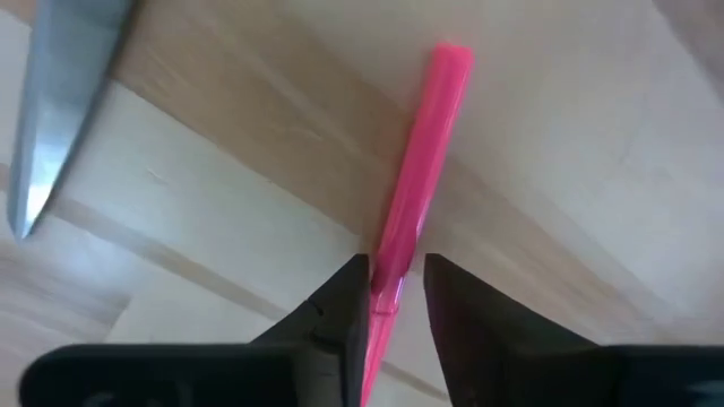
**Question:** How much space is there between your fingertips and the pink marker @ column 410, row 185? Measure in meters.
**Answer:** around 0.03 meters

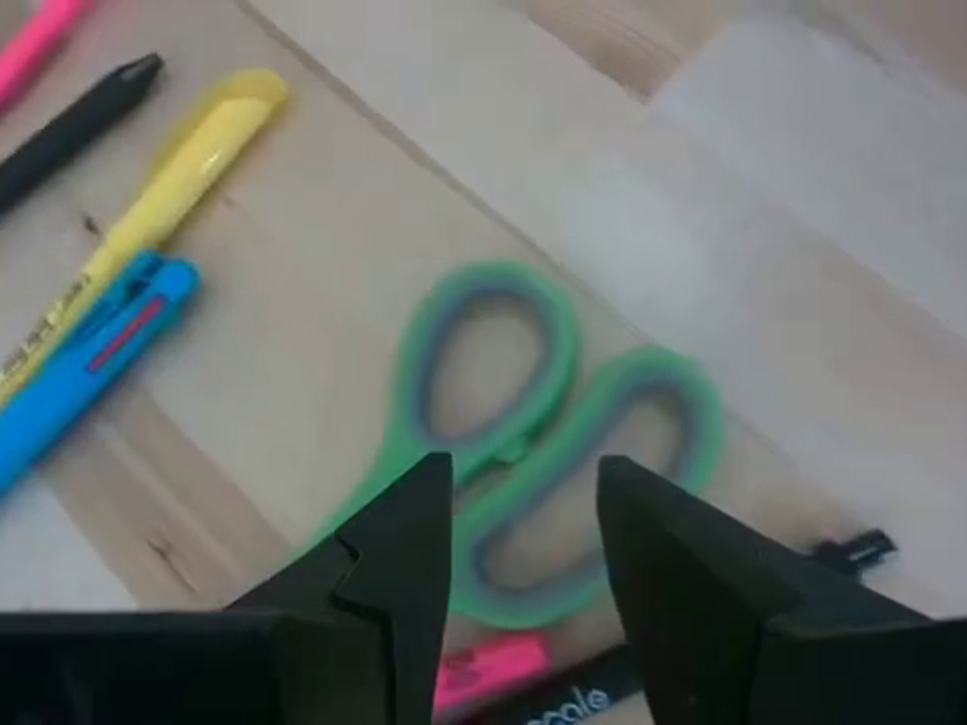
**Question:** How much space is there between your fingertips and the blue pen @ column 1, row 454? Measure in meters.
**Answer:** around 0.14 meters

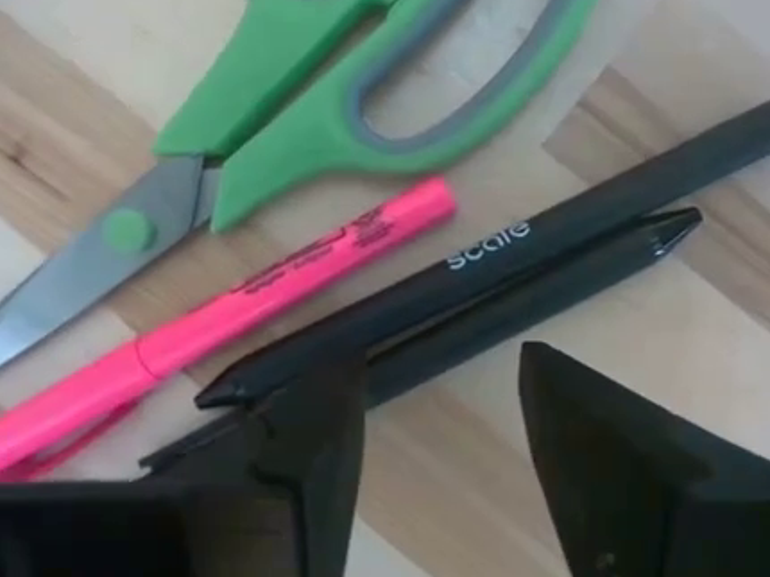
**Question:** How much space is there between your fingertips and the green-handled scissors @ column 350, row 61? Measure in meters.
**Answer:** around 0.06 meters

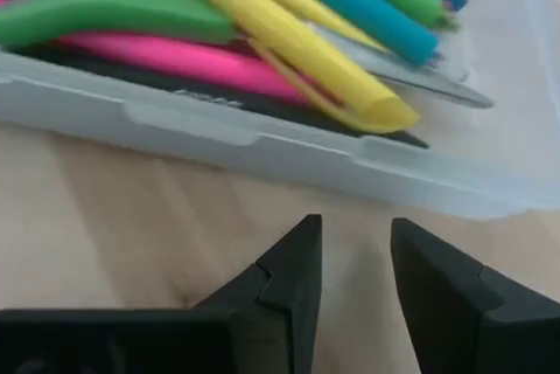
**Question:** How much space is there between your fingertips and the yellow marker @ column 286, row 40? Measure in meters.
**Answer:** around 0.06 meters

